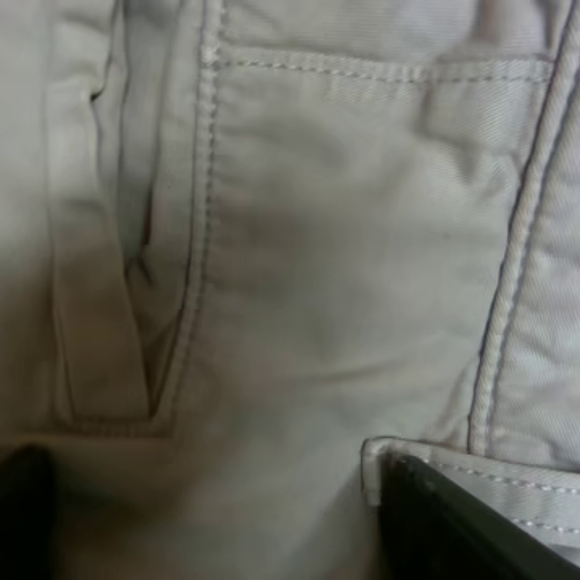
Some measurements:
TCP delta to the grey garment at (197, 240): 0 cm left, 4 cm up and 2 cm forward.
